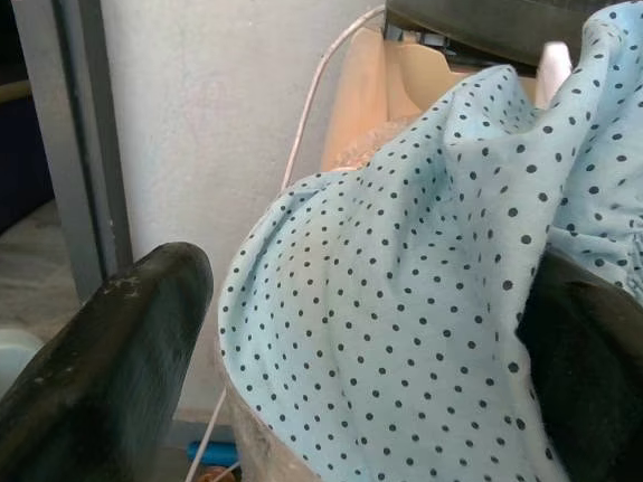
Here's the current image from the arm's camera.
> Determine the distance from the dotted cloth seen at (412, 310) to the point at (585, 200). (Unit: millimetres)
42 millimetres.
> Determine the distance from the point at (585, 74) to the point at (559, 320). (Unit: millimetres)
52 millimetres.
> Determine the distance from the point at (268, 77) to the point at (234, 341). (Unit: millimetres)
546 millimetres.
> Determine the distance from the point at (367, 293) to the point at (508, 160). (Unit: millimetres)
43 millimetres.
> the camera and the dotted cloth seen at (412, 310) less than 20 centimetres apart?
Yep.
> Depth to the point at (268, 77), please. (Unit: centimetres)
61.7 centimetres.
